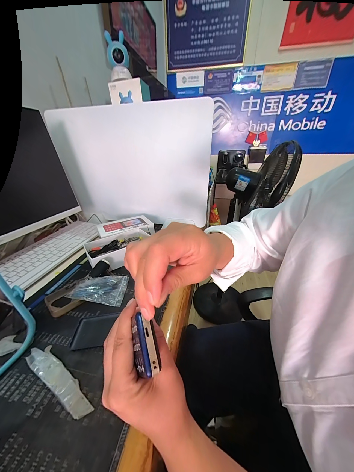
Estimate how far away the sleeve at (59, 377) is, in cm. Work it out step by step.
Edge pixels: (33, 347), (86, 415)
True span ≈ 11.7 cm
Apparent span = √((86 − 33)² + (415 − 347)²) = 86 px
Focal length ≈ 170 px
Distance = focal length × true span / apparent span = 170 × 11.7 / 86 = 23.1 cm
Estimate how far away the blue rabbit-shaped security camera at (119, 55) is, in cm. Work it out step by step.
Edge pixels: (106, 30), (114, 81)
True span ≈ 18.2 cm
Apparent span = √((114 − 106)² + (81 − 30)²) = 52 px
Distance = focal length × true span / apparent span = 170 × 18.2 / 52 = 59.5 cm
